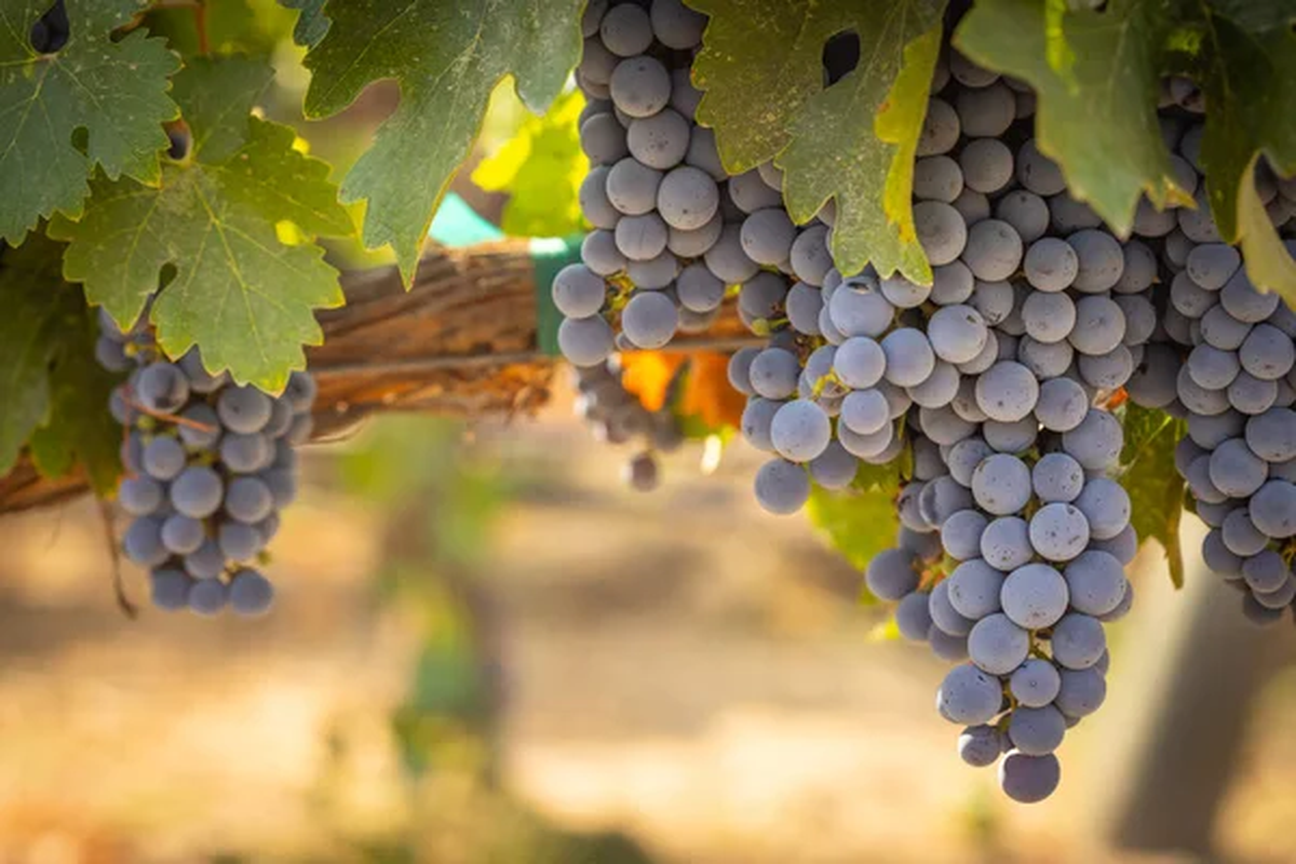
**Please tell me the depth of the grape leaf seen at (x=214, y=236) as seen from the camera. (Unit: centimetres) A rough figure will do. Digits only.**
76

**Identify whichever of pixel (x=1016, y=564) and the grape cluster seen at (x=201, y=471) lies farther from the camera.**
grape cluster seen at (x=201, y=471)

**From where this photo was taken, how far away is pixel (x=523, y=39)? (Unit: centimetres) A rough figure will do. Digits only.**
68

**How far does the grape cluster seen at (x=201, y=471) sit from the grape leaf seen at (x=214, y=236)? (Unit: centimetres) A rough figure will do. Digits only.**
12

